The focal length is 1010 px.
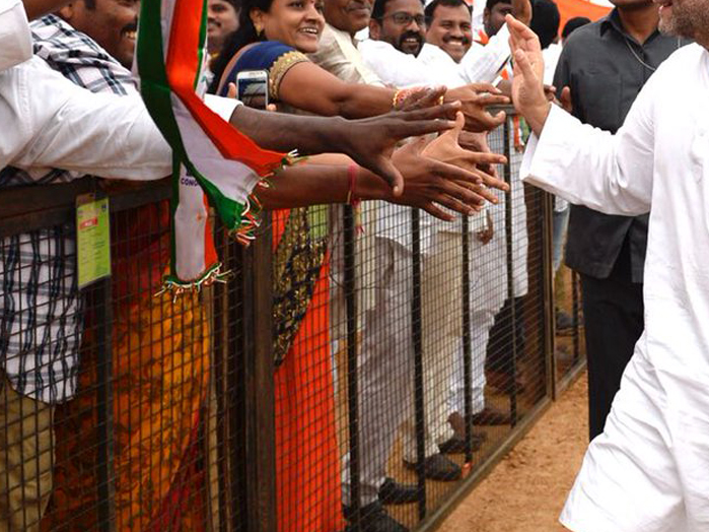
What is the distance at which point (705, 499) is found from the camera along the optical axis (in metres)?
2.67

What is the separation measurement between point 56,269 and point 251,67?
1.37 meters

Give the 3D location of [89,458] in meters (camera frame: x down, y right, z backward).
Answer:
(0.44, -0.61, -2.41)

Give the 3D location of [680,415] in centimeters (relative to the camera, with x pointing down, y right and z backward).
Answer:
(40, 87, -272)

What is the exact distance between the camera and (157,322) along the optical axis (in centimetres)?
245

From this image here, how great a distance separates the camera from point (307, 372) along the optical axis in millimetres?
3477

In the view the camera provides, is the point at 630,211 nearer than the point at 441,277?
Yes

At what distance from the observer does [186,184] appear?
7.22 ft

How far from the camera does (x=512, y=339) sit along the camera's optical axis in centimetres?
571

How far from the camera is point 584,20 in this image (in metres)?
10.2

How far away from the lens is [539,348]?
251 inches

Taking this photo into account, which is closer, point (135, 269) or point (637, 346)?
point (135, 269)

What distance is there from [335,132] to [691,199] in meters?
1.07

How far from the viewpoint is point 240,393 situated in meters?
2.97

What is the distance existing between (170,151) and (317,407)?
5.27 ft

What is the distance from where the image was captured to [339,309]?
379cm

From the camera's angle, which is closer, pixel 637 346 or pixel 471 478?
pixel 637 346

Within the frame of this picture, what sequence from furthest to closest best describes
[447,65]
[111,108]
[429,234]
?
1. [447,65]
2. [429,234]
3. [111,108]

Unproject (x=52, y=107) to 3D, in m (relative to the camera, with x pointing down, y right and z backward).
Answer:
(-0.31, -0.59, -1.99)

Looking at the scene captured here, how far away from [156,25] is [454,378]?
377 cm

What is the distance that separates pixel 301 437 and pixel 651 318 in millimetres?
1255

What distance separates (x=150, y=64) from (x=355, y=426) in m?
2.34

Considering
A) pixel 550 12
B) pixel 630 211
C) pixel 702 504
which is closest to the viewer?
pixel 702 504
